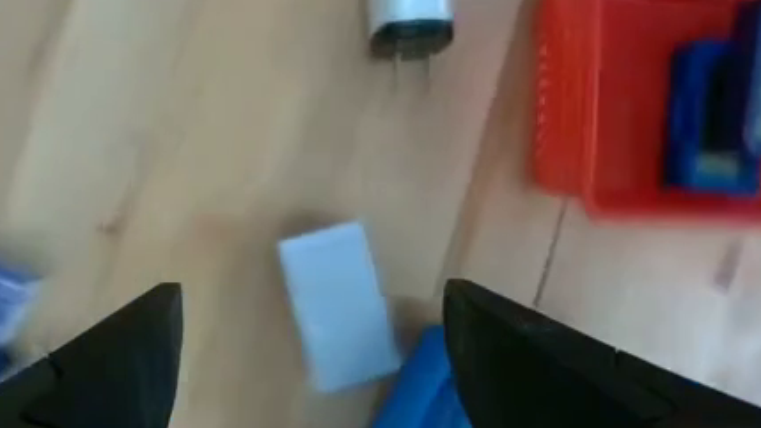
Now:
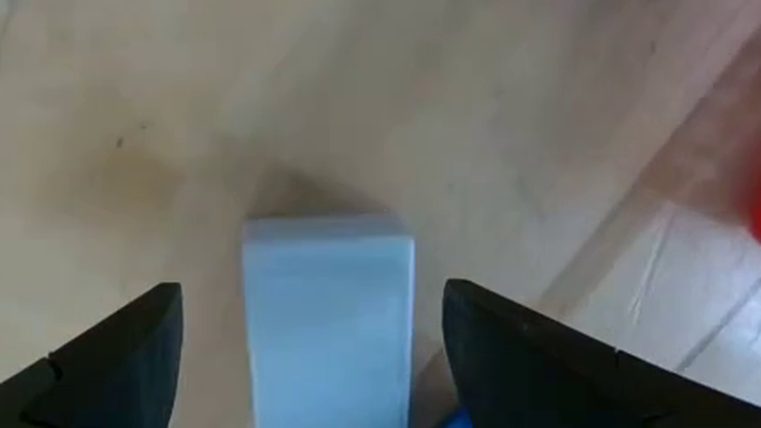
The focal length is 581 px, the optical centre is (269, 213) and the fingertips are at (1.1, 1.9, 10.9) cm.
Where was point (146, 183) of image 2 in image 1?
[219, 232]
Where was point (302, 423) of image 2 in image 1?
[334, 345]
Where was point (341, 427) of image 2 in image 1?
[355, 343]
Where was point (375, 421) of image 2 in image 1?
[374, 337]
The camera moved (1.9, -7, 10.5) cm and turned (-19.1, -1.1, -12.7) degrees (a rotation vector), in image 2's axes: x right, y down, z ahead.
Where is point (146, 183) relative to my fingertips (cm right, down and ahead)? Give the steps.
Same point in image 1: (219, 232)
Lens distortion: small
Corrected for the turn = (219, 232) rotated by (19.1, 1.1, 12.7) degrees = (247, 24)
Disparity in y = 24 - 183 = -159 px
Pixels from centre = 24 - 213 = -189 px
Depth = (focal length · move down - pixels from centre · move ahead) / disparity = (581 · (-7) - (-189) · 10.5) / (-159) = (-4067 - (-1984.5)) / (-159) = -2082.5 / (-159) = 13.1 cm
Right of the camera = (x - centre x) · depth / focal length = (146 - 269) · 13.1 / 581 = -2.8 cm
Down from the camera = (y - centre y) · depth / focal length = (183 - 213) · 13.1 / 581 = -0.7 cm
From the fingertips = (right, down, depth) - fingertips = (-2.8, -0.7, 13.1) - (1.1, 1.9, 10.9) = (-3.9, -2.6, 2.2) cm
Between the fingers? no
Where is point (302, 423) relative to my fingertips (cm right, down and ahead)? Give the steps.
Same point in image 1: (334, 345)
Lens distortion: small
Corrected for the turn = (334, 345) rotated by (19.1, 1.1, 12.7) degrees = (335, 163)
Disparity in y = 163 - 423 = -260 px
Pixels from centre = 163 - 213 = -50 px
Depth = (focal length · move down - pixels from centre · move ahead) / disparity = (581 · (-7) - (-50) · 10.5) / (-260) = (-4067 - (-525)) / (-260) = -3542 / (-260) = 13.6 cm
Right of the camera = (x - centre x) · depth / focal length = (302 - 269) · 13.6 / 581 = 0.8 cm
Down from the camera = (y - centre y) · depth / focal length = (423 - 213) · 13.6 / 581 = 4.9 cm
From the fingertips = (right, down, depth) - fingertips = (0.8, 4.9, 13.6) - (1.1, 1.9, 10.9) = (-0.3, 3.0, 2.7) cm
Between the fingers? no
